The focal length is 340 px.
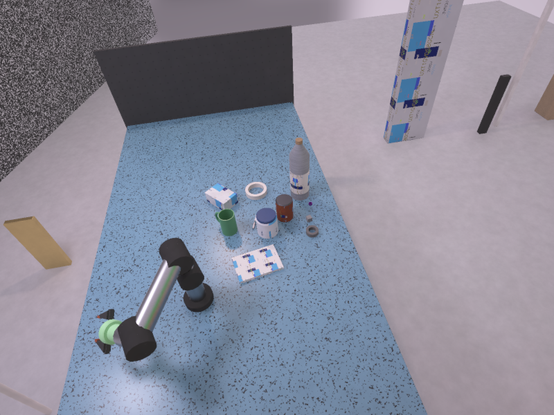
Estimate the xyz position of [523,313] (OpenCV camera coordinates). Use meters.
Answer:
(1.337, 0.577, 1.850)

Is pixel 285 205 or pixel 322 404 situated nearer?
pixel 322 404

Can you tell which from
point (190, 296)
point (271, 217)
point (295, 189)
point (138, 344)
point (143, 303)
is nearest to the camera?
point (138, 344)

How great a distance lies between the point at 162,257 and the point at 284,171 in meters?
0.881

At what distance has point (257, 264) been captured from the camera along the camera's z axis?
134.4 centimetres

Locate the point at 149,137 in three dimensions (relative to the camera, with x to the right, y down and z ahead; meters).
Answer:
(-0.768, -0.425, 2.058)

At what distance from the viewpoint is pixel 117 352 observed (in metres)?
1.145

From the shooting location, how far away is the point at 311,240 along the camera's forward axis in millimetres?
1429

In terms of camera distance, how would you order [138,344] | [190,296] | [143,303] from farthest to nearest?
[190,296] > [143,303] > [138,344]

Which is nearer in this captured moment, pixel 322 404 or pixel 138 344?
pixel 138 344

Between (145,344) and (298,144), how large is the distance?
0.914m

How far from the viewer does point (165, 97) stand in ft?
6.827

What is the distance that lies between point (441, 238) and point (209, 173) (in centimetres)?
155.1

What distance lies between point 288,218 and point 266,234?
0.431 ft

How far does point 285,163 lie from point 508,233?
5.207 feet

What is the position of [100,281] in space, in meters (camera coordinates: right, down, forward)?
(-0.699, 0.292, 1.350)

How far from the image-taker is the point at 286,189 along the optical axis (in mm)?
1657

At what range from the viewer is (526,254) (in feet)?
6.933

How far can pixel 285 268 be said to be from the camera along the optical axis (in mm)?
1341

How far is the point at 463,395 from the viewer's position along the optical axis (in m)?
1.592

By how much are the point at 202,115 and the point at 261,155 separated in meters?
0.600

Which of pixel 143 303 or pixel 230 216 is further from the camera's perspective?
pixel 230 216

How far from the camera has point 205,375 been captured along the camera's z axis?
1075 millimetres
